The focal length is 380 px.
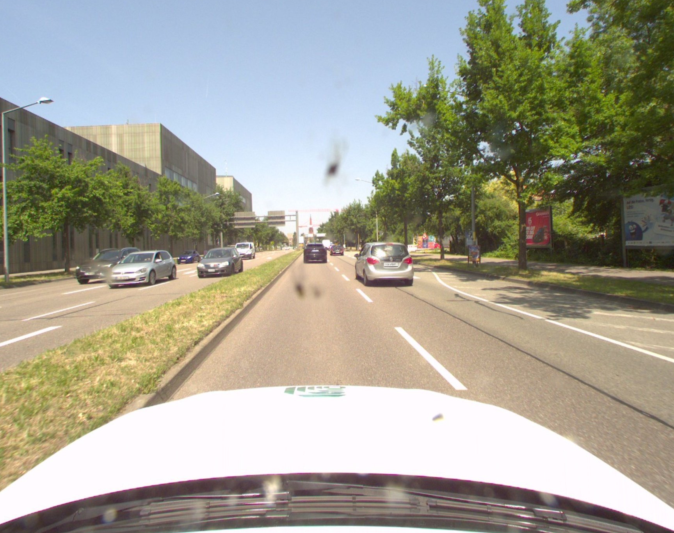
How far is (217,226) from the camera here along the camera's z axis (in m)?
65.5

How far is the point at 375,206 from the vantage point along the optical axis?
1481 inches

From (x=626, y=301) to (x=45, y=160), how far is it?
102 ft

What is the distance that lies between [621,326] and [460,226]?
38.2 metres

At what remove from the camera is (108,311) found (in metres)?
8.76

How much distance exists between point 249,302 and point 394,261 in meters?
5.65

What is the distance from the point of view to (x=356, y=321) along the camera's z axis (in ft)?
24.5

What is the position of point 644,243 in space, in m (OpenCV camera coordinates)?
(14.42, -1.15, 18.99)

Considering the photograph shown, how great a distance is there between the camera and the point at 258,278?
14.3m

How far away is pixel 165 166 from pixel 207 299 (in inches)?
2352

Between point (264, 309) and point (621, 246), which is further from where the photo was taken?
point (621, 246)

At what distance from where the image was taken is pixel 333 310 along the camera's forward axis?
867 centimetres

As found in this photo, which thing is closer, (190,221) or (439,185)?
(439,185)

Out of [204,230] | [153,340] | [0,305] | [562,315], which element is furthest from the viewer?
[204,230]

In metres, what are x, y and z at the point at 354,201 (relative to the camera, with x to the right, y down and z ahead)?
(3.27, -12.73, 74.60)

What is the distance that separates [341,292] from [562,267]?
12.8 metres

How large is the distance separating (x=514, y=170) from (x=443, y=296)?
906 cm

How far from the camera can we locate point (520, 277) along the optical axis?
48.5 ft

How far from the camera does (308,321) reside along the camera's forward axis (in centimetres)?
750

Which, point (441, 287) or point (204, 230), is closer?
point (441, 287)

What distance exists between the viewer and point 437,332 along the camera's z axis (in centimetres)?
662

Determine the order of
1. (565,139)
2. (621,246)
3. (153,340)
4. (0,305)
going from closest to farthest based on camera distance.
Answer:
(153,340), (0,305), (565,139), (621,246)

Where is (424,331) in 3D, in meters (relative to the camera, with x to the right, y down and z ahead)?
(1.46, 1.07, 6.64)
